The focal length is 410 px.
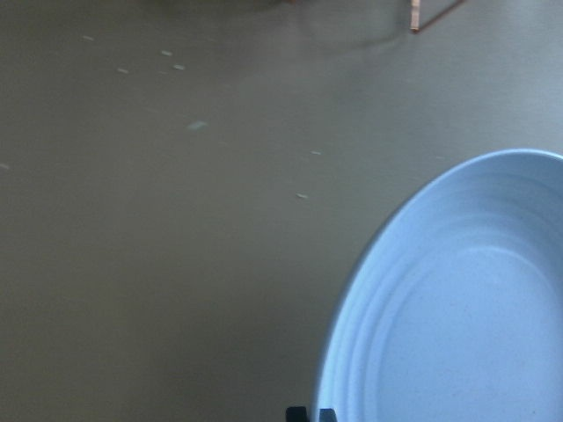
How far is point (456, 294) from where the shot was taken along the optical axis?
19.3cm

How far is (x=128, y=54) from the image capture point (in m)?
0.22

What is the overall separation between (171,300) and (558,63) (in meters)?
0.34

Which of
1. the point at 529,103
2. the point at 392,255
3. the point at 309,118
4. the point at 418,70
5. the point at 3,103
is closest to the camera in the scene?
the point at 392,255

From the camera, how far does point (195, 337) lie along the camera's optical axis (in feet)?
0.75

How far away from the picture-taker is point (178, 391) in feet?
0.74

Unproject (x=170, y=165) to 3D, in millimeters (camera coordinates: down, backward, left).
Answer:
(-27, -228, 62)

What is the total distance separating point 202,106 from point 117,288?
11.1 cm

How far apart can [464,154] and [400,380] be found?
177 mm

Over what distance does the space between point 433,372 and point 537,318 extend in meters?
0.07

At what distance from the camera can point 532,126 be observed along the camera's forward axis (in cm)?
31.1

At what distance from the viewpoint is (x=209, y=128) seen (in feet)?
0.77

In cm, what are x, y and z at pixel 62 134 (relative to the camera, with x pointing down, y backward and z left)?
(-4.1, -21.2, 11.4)

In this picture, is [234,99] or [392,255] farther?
[234,99]

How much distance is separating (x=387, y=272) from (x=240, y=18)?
173 millimetres

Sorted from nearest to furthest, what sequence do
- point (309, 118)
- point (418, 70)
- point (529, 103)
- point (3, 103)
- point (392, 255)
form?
point (392, 255) → point (3, 103) → point (309, 118) → point (418, 70) → point (529, 103)

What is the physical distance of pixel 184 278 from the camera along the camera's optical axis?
8.96 inches

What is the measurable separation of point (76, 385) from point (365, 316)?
0.15 m

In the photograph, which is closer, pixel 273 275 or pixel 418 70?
pixel 273 275

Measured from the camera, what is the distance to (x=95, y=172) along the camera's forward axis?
0.708 ft

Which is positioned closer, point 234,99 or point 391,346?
point 391,346

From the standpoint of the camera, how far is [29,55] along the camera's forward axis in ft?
0.69

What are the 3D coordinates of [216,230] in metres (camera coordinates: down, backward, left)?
(0.010, -0.234, 0.037)
